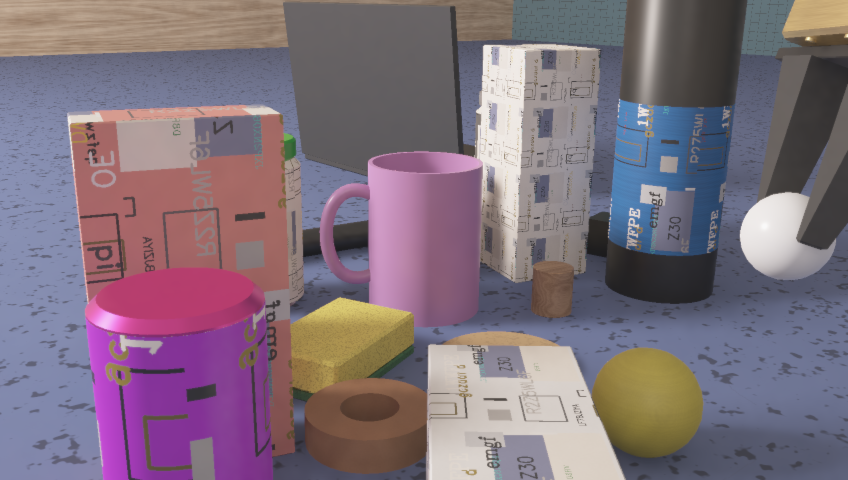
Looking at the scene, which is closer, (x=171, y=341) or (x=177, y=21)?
(x=171, y=341)

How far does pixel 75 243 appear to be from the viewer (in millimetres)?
790

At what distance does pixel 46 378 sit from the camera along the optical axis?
0.514m

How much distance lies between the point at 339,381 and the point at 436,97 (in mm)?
530

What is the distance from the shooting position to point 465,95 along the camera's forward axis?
2019mm

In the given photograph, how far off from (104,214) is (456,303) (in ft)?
0.976

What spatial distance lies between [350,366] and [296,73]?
0.757m

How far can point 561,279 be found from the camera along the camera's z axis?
0.613 meters

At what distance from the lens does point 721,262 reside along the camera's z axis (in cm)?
75.9

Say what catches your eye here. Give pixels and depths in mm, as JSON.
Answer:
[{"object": "laptop", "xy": [374, 80], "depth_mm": 1024}, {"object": "sponge", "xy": [347, 344], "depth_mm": 497}]

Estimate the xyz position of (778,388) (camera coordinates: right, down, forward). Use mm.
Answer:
(221, 92, 514)

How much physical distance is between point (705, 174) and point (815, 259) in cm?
27.8

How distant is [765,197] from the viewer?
39.1 cm

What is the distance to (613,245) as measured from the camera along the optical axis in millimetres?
676

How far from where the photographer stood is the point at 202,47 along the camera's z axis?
3.519 m

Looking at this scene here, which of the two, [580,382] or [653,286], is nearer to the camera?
[580,382]

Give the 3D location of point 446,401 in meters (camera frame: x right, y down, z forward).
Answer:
(0.009, 0.064, 0.325)

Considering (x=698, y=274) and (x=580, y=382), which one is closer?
(x=580, y=382)
